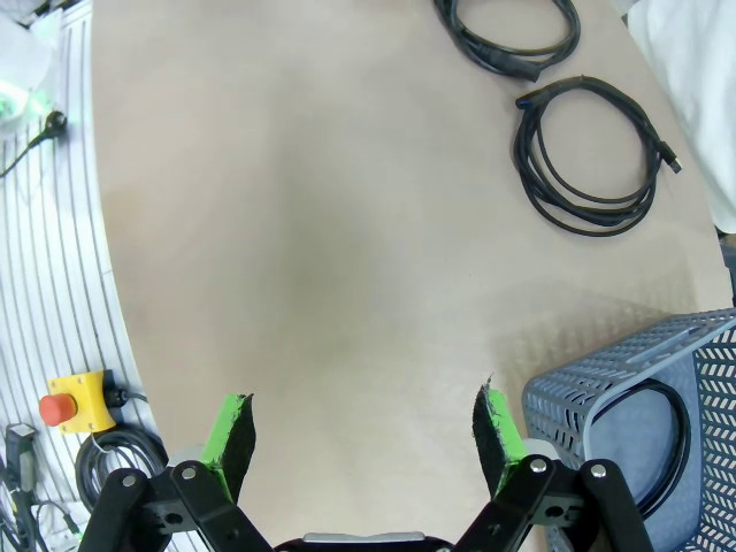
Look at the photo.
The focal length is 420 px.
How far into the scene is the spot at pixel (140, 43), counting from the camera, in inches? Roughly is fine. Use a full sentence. Relative to the camera, the spot at pixel (140, 43) sits at a depth of 13 in.
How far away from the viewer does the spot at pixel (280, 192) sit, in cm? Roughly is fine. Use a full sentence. From the viewpoint of this photo, the spot at pixel (280, 192) is 33 cm away.
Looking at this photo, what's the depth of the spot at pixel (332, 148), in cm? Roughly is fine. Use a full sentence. In camera coordinates, the spot at pixel (332, 148) has a depth of 33 cm.
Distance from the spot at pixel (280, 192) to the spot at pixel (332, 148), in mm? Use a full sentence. The Euclidean distance from the spot at pixel (332, 148) to the spot at pixel (280, 192) measures 58 mm.
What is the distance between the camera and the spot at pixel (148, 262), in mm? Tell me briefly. The depth of the spot at pixel (148, 262) is 326 mm.
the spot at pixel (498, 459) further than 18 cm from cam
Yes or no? No.
